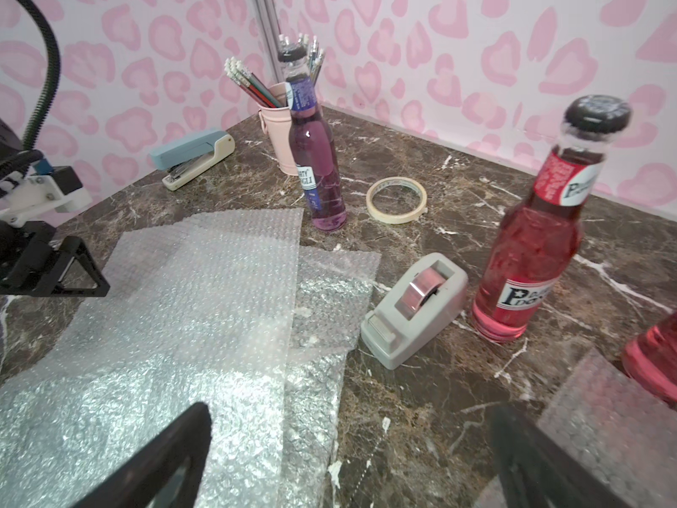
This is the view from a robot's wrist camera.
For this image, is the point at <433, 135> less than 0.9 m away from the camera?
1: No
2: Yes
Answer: 2
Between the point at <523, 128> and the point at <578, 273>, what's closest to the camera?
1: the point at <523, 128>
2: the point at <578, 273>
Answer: 2
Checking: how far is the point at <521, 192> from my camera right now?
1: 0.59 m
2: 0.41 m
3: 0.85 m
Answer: 2
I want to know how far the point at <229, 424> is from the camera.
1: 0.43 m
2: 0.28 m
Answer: 2
